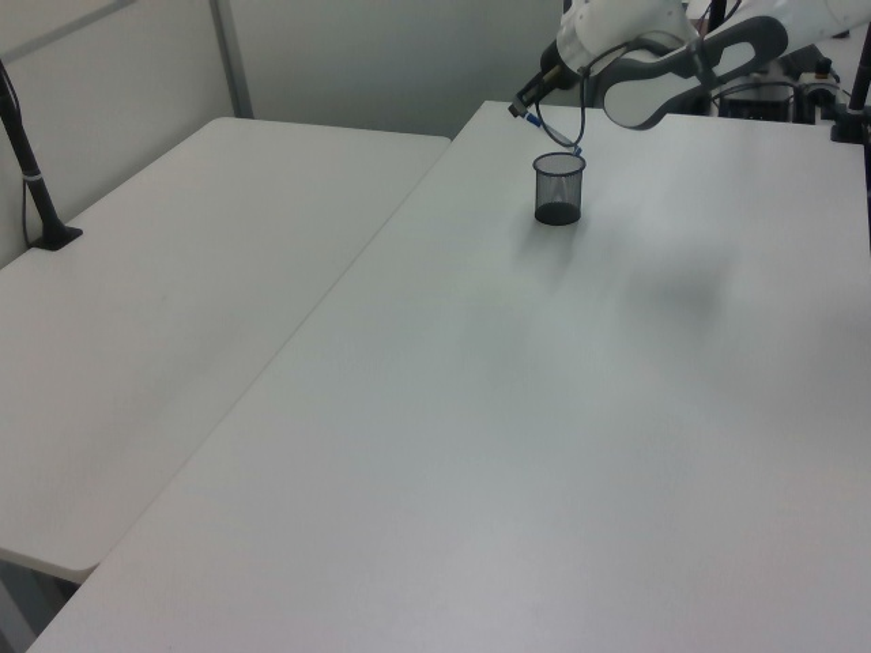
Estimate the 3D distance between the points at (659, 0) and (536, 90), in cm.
25.7
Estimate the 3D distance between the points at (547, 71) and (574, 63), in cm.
6.1
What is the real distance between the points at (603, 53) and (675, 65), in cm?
16.0
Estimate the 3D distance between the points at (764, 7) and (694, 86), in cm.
12.1
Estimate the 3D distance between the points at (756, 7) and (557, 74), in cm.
33.8
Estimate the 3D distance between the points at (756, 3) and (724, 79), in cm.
9.3
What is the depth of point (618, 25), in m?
1.131
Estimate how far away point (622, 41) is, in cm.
115.6
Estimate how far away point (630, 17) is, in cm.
111.4
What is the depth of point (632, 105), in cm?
110.9
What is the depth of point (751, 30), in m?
0.983
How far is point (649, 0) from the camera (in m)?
1.088
